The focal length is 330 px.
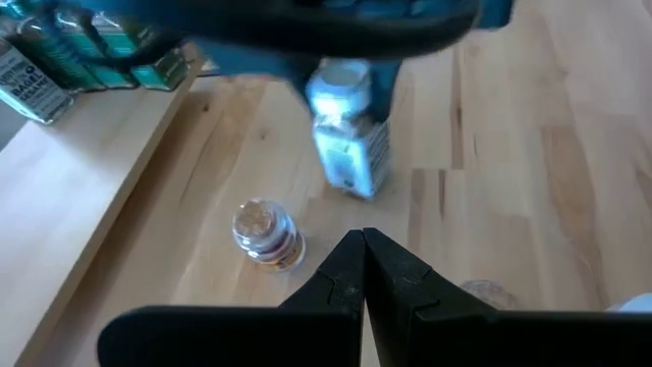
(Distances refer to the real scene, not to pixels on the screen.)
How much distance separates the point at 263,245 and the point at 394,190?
0.397 feet

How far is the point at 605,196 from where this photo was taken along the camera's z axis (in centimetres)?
23.8

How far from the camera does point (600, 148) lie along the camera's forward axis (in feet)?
0.85

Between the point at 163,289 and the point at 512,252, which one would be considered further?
the point at 163,289

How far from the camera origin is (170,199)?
1.080 ft

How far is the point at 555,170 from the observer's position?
25.7 centimetres

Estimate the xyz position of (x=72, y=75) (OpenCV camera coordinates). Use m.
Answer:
(-0.287, -0.124, 0.367)

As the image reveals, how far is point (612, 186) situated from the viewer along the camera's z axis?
9.48 inches

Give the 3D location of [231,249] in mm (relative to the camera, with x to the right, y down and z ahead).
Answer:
(-82, 54, 282)

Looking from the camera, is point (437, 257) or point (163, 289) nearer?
point (437, 257)

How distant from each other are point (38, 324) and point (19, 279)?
2.04 inches

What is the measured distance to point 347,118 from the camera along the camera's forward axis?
0.21 metres

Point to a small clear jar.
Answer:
(267, 233)

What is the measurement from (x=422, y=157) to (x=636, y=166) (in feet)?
0.51

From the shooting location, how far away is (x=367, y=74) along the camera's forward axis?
0.19m

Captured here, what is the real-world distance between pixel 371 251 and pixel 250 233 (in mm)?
147

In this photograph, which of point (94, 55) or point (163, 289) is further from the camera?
point (94, 55)

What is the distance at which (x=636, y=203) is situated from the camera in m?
0.23
